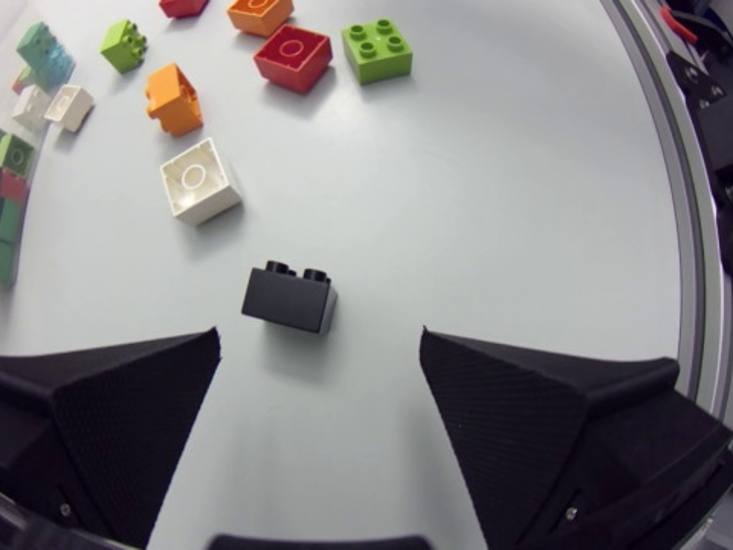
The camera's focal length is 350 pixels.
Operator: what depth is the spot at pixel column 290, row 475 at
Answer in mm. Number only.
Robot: 146
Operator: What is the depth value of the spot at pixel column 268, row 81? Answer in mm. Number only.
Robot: 177
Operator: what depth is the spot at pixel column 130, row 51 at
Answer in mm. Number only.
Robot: 169
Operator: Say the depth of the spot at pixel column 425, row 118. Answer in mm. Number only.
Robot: 171
